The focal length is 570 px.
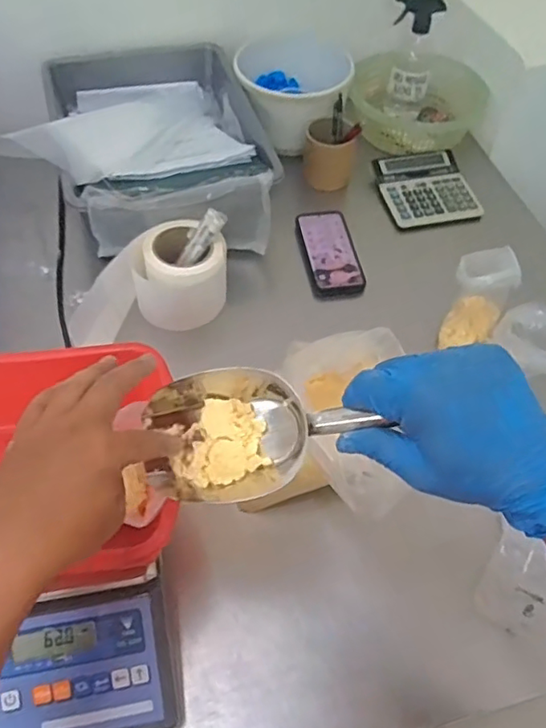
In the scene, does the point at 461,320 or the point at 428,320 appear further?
the point at 428,320

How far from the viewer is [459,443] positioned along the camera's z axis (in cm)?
32.1

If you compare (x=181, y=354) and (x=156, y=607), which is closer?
(x=156, y=607)

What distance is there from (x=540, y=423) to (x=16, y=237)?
2.753 ft

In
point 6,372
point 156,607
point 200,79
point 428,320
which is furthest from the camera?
point 200,79

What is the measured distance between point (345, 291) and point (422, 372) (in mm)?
568

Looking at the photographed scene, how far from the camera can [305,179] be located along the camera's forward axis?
1047mm

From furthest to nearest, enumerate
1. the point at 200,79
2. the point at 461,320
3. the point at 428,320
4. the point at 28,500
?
the point at 200,79 → the point at 428,320 → the point at 461,320 → the point at 28,500

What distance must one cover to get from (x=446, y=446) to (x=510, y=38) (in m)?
1.057

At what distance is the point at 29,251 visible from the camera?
0.895 meters

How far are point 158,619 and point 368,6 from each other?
1.064 metres

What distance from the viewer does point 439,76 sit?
3.867 feet

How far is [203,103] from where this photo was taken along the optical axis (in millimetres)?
1061

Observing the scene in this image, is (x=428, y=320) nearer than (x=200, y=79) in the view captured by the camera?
Yes

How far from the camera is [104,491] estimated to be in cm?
35.4

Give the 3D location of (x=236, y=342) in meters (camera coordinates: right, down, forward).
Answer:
(-0.056, -0.031, 0.878)

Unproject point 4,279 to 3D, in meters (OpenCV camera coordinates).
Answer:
(-0.408, -0.127, 0.864)

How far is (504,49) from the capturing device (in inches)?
41.78

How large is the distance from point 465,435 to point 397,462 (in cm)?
5.0

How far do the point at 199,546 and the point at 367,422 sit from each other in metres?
0.318

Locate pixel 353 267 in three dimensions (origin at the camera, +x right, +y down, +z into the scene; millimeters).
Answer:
(123, -146, 890)

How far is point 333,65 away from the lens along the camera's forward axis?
1.132 metres

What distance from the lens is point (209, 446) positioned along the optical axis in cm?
43.1
